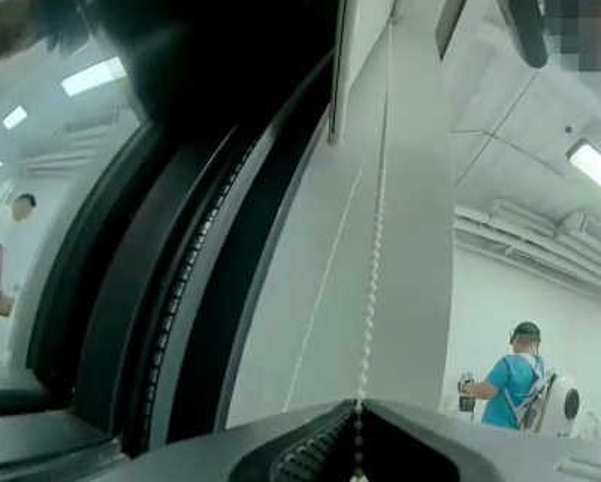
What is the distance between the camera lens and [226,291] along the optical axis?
0.224 meters

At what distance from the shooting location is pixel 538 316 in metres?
1.459

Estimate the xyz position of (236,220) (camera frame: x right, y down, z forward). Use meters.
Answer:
(-0.070, -0.023, 0.259)

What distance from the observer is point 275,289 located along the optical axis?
25.7 cm

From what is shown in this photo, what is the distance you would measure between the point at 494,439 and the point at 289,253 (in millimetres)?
256

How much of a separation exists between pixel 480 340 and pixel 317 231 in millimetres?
2173

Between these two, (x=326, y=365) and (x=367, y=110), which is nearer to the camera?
(x=326, y=365)

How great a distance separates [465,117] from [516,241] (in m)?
1.274

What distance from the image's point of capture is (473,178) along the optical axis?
1637mm

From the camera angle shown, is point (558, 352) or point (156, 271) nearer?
point (156, 271)

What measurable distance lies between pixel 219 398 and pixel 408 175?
1.224 ft

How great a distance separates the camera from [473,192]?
5.721 ft

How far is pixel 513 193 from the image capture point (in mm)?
1516

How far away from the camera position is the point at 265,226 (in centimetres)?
25.6

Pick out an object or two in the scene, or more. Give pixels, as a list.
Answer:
- bead chain (374,265)

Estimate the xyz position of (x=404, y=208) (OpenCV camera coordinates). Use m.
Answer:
(0.139, -0.049, 0.292)

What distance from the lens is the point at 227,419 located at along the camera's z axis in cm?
19.4

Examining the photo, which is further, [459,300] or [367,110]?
[459,300]
